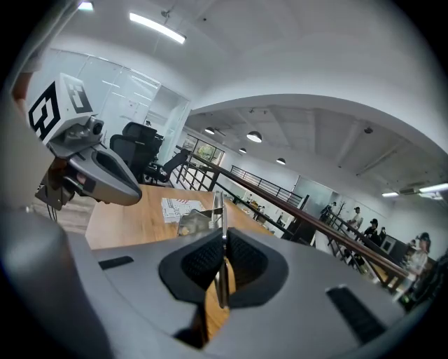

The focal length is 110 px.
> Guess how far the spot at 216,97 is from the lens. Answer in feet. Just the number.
6.4
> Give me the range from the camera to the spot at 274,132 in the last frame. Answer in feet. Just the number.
14.6
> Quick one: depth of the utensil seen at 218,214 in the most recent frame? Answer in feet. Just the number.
0.4
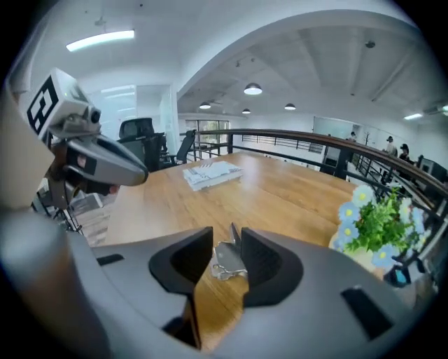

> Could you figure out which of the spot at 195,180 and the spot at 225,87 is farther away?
spot at 225,87
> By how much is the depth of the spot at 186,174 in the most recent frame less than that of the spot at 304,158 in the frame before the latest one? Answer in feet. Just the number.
13.8
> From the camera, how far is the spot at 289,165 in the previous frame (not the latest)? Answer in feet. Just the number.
16.8
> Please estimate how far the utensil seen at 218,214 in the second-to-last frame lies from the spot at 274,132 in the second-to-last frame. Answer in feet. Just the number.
17.4
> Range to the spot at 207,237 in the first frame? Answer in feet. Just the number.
0.3
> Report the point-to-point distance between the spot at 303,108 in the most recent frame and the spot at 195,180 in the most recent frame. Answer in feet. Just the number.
20.0
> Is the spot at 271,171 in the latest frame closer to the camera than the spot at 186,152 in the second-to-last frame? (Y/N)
Y
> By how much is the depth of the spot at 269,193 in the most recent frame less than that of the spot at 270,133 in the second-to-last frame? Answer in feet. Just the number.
14.1
